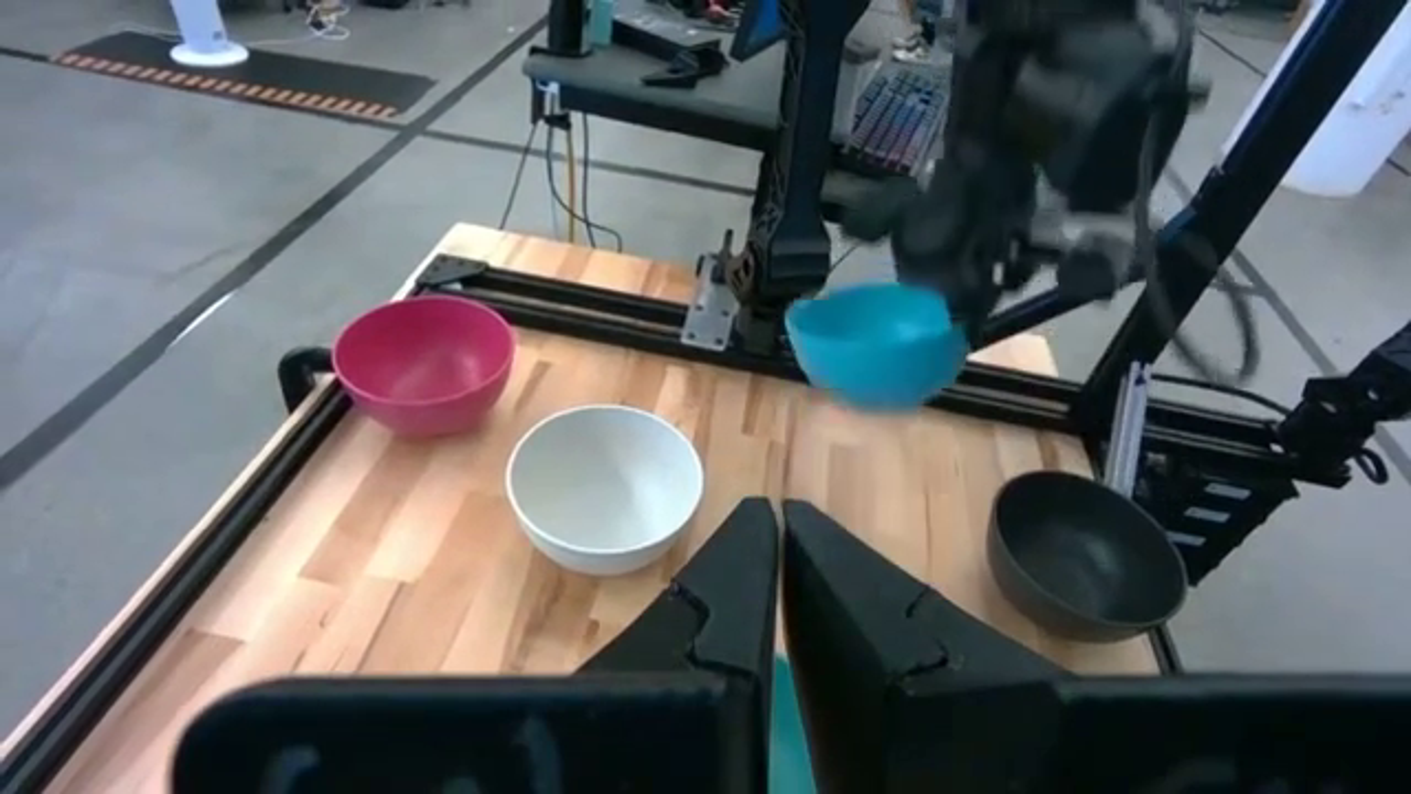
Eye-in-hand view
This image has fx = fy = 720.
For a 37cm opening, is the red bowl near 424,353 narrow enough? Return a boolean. true
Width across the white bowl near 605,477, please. about 14.6cm
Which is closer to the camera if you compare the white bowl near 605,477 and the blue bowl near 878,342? the blue bowl
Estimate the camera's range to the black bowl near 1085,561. about 60.2cm
